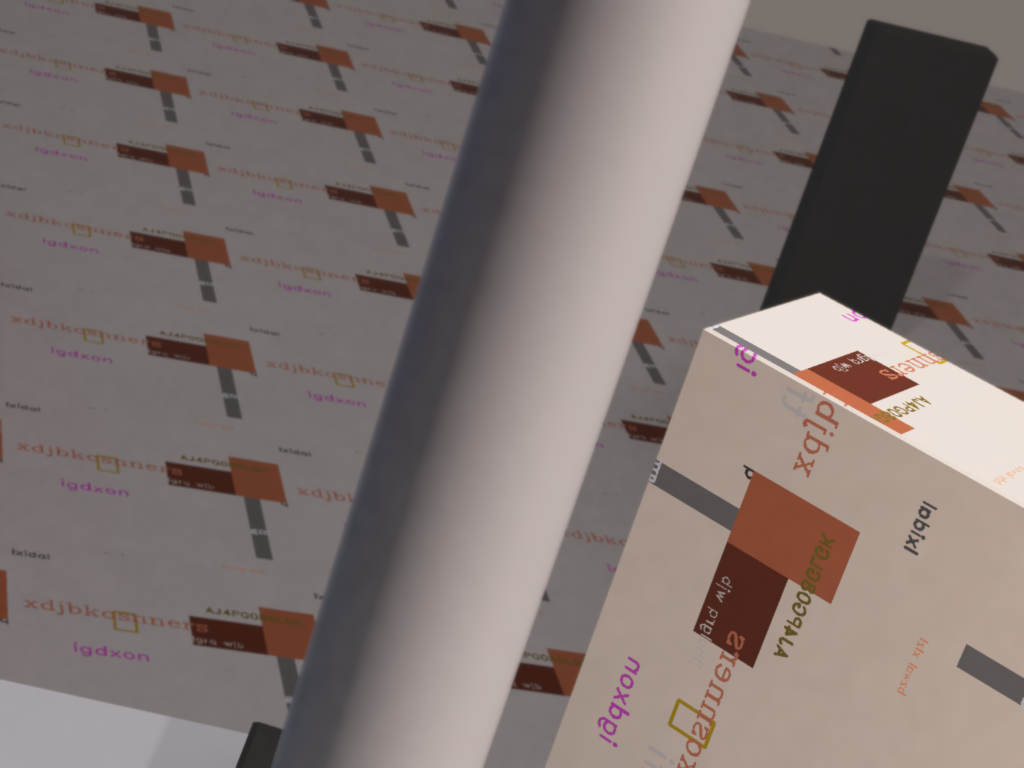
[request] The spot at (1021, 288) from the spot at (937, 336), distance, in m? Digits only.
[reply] 0.41
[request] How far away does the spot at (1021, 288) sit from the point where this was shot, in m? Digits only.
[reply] 4.16
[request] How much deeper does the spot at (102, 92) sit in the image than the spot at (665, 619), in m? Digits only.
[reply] 3.07
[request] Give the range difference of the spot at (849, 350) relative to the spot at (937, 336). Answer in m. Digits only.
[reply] -3.20
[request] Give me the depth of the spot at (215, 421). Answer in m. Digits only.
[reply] 2.82
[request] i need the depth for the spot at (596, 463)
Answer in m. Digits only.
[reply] 3.02
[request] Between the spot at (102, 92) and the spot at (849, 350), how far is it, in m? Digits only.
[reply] 3.19
